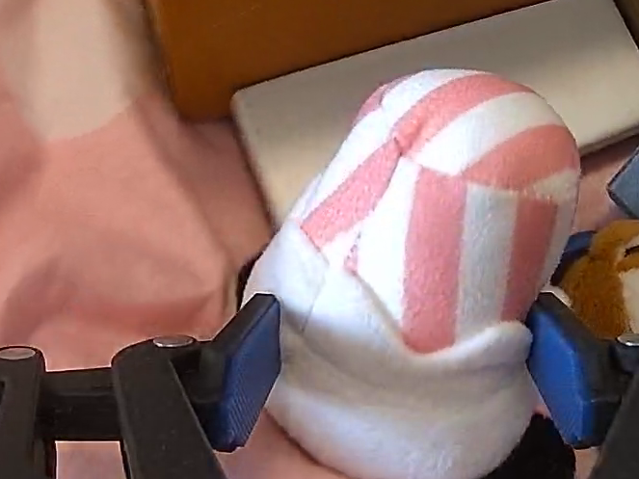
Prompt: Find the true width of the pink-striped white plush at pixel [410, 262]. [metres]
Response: 0.055

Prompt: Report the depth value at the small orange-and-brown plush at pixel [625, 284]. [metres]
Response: 0.201

